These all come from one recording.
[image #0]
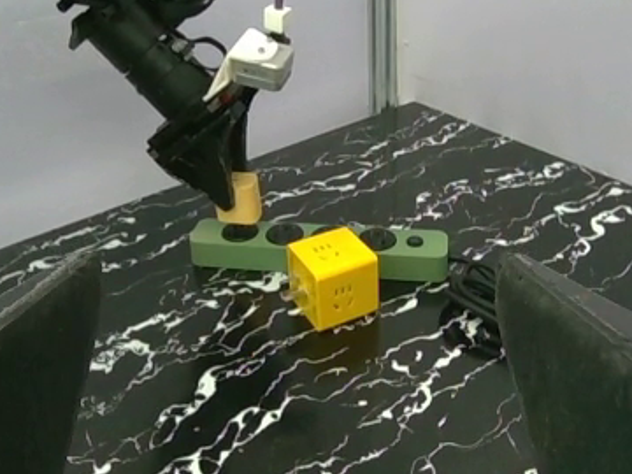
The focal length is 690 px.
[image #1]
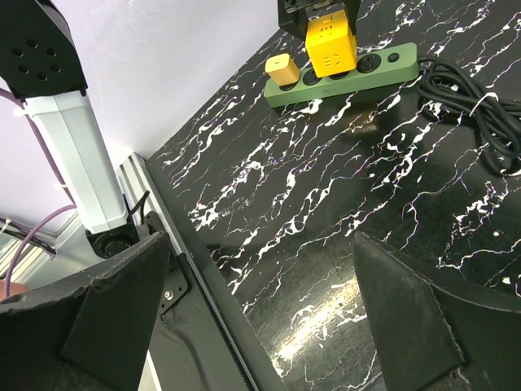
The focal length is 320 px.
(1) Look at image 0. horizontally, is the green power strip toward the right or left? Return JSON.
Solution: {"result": "right"}
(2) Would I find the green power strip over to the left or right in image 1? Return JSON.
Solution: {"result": "right"}
